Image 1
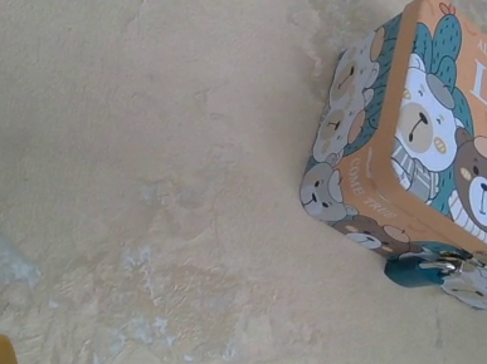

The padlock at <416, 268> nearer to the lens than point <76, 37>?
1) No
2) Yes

1)

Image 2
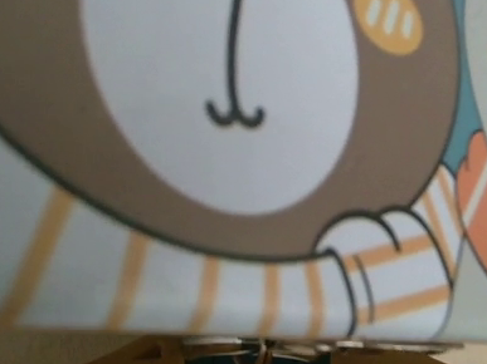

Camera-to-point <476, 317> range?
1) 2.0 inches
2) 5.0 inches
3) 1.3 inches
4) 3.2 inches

1)

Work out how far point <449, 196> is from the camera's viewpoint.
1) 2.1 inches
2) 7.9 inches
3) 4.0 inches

1)

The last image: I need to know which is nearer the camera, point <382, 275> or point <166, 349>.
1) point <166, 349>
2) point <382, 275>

2)

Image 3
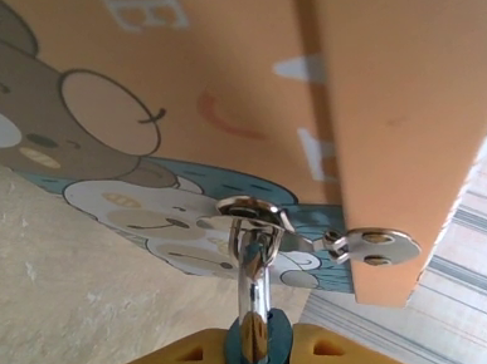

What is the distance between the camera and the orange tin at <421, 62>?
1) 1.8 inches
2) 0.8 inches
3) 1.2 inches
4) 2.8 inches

1)

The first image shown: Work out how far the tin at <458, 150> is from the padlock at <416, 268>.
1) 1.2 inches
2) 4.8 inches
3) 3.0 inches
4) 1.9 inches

3)

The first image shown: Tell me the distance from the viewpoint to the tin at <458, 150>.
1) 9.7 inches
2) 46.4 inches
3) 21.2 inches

1)

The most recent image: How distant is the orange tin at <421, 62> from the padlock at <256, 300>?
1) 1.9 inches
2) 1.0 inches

1)

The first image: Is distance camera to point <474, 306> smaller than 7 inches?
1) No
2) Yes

1)

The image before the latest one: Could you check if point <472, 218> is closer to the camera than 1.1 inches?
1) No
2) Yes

1)

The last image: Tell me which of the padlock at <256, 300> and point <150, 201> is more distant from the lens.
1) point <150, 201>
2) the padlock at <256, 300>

1)

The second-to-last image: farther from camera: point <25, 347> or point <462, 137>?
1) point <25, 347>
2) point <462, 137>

1)

